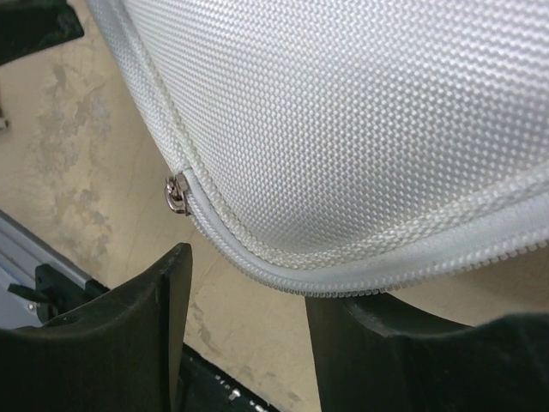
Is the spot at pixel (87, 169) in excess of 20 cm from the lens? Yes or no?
yes
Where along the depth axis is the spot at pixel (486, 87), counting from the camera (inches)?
2.6 in
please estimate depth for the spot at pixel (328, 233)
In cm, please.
9.2 cm
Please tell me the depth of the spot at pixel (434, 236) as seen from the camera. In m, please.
0.078 m
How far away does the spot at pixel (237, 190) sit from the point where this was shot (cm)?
10.4 cm
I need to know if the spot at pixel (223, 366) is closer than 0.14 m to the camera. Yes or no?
no
